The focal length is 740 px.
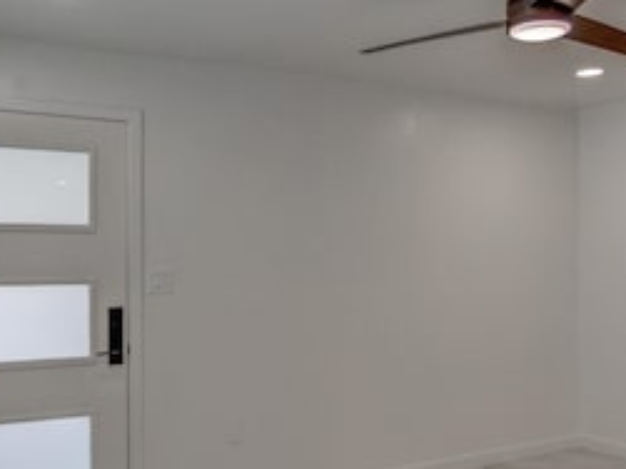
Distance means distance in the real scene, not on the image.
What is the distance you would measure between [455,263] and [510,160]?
875 mm

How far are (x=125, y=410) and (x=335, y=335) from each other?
135 centimetres

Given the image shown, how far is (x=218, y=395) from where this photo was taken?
411cm

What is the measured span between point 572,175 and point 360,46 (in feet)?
8.25

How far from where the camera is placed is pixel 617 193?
17.7 feet

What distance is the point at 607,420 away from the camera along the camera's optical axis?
215 inches

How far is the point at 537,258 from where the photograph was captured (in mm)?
5442

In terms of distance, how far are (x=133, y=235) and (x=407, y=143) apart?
6.29 ft

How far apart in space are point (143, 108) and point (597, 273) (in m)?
3.52

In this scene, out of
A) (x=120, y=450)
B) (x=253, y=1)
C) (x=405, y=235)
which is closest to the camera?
(x=253, y=1)

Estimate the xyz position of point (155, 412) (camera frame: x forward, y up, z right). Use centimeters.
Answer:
(392, -95, -85)

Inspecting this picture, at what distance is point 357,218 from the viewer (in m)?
4.64

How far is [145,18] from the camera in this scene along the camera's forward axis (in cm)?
337

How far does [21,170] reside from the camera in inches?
144

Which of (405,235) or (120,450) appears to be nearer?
(120,450)

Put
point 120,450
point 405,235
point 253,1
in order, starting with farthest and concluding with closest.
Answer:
point 405,235 > point 120,450 > point 253,1

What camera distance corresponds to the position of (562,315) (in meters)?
5.57

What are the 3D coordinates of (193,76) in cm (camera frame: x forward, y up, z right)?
(409, 87, -67)

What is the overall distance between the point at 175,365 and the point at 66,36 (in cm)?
179

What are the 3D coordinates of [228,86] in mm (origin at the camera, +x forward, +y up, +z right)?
(4196, 837, -486)

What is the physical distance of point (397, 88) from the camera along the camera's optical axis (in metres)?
4.80

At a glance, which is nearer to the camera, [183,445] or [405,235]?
[183,445]

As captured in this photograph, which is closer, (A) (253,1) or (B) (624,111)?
(A) (253,1)
